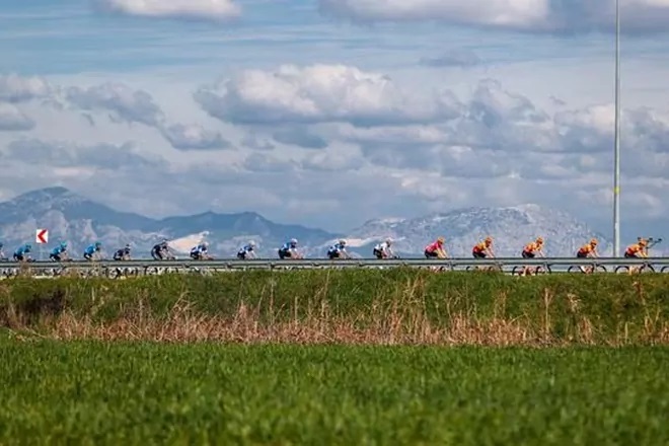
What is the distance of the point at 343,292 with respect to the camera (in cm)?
5462

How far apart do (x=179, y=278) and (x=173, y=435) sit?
39500 millimetres

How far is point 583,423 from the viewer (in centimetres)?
1730

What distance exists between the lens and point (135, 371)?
26.3 m

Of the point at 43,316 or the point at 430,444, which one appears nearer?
the point at 430,444

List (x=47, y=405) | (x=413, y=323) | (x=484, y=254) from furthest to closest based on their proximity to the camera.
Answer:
(x=484, y=254), (x=413, y=323), (x=47, y=405)

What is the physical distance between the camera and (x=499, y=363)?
85.5 feet

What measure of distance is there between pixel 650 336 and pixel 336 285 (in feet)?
62.6

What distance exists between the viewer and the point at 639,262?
5809cm

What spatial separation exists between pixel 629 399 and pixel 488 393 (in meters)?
1.82

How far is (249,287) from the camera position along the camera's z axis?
183ft

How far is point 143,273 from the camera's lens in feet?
211

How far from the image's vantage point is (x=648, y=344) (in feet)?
109

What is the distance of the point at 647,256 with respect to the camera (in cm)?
6188

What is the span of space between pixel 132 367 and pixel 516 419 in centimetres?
1131

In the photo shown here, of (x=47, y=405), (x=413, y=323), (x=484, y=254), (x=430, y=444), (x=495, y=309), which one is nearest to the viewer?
(x=430, y=444)

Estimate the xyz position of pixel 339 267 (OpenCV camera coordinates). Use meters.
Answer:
(0.17, 1.65, 60.88)

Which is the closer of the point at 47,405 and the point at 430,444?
the point at 430,444

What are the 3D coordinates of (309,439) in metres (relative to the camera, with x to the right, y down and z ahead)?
(-0.25, 2.20, 16.56)

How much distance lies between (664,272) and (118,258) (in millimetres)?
30763

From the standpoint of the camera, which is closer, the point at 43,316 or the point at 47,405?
the point at 47,405

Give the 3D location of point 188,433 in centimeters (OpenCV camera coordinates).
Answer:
(-159, 228, 1769)

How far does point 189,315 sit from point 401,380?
25.2m
